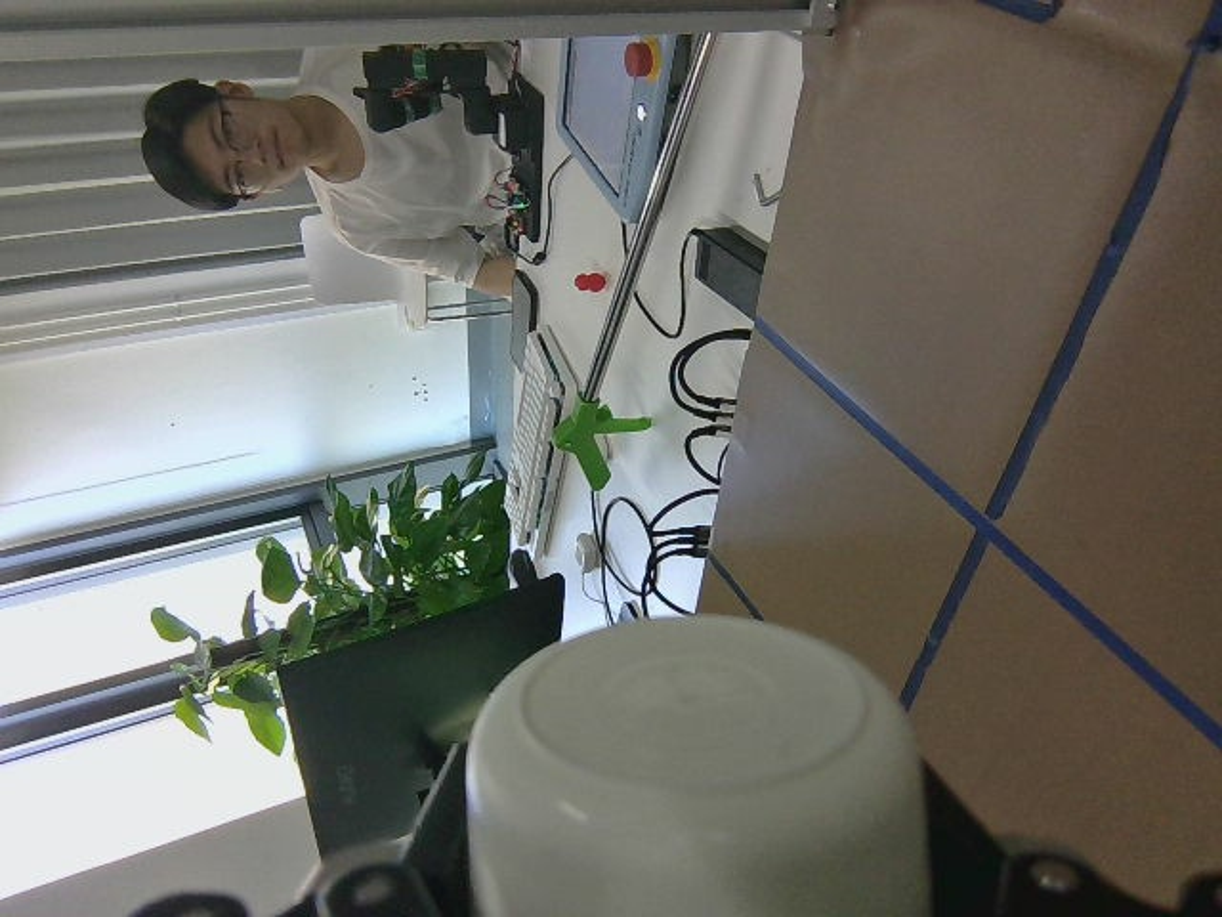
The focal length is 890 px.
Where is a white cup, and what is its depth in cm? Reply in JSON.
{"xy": [694, 765], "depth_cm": 10.2}
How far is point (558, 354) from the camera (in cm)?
121.7
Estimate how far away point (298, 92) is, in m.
1.45
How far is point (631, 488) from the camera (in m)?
1.11
